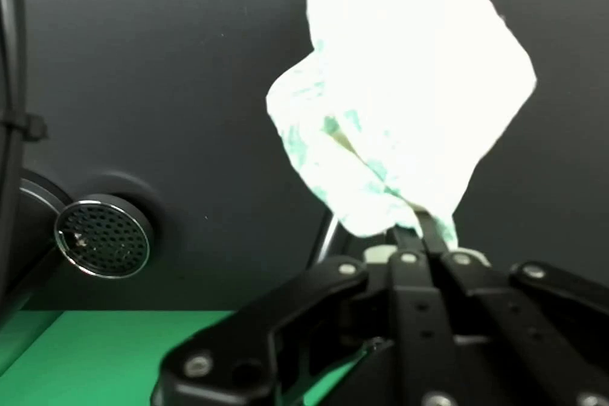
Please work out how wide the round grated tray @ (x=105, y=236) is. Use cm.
8.9

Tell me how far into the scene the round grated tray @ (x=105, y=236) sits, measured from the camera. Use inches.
16.8

